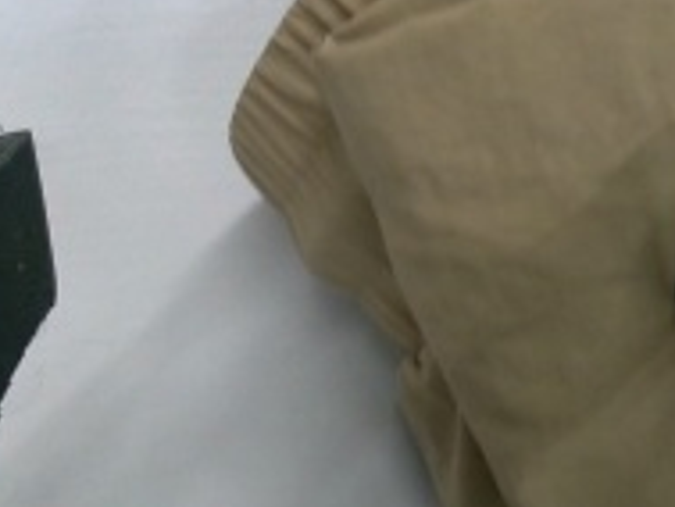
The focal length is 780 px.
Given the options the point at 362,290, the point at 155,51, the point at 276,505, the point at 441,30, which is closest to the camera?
the point at 441,30

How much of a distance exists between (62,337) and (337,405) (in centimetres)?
5.5

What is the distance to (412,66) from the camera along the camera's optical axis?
0.091 meters

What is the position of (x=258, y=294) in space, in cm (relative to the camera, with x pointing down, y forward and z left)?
(0.8, 15.7, 1.6)

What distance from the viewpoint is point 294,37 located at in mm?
113

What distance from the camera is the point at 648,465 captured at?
100mm

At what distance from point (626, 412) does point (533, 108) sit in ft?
0.132

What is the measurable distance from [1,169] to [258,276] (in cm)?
7.6

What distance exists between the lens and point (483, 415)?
98mm

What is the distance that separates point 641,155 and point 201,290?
3.55 inches

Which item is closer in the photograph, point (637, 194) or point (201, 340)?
point (637, 194)

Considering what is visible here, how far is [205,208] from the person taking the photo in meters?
0.160

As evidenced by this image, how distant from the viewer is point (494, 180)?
3.66 inches

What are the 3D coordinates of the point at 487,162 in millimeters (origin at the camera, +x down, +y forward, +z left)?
(-11, 93, -18)

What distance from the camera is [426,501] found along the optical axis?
0.151 meters

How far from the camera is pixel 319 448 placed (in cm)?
15.1

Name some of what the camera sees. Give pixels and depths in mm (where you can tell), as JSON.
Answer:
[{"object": "tan garment", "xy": [558, 230], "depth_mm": 95}, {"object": "waistband", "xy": [316, 19]}]

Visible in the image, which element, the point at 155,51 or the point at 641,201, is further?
the point at 155,51
